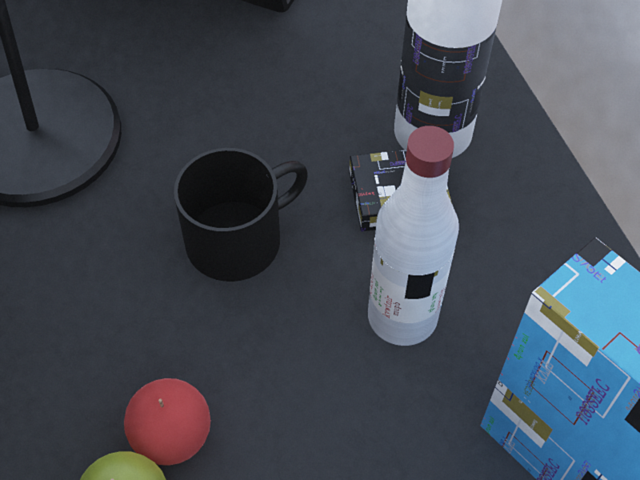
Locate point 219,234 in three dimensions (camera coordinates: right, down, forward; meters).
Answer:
(-0.081, -0.004, 0.760)

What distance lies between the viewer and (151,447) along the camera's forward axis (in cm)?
69.2

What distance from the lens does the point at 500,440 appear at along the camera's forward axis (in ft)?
2.419

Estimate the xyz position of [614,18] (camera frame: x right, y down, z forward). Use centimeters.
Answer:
(40.0, -30.0, 128.3)

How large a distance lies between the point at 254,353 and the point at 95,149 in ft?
0.831

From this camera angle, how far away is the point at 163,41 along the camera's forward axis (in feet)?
3.211

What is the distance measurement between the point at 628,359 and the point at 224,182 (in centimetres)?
41.0

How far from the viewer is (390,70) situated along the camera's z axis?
3.144 ft

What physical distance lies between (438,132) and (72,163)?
1.299 ft

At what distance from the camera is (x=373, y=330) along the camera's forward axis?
0.798 metres

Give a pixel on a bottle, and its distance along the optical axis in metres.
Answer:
(414,243), 0.666 metres

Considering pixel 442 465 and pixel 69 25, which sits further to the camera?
pixel 69 25

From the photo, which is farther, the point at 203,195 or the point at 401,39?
the point at 401,39

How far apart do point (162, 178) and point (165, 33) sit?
18.8 centimetres

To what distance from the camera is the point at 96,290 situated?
81.7cm

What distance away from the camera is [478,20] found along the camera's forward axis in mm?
748

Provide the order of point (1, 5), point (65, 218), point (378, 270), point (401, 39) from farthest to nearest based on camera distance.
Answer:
point (401, 39) > point (65, 218) > point (1, 5) > point (378, 270)

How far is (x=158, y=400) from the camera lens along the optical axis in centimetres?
68.7
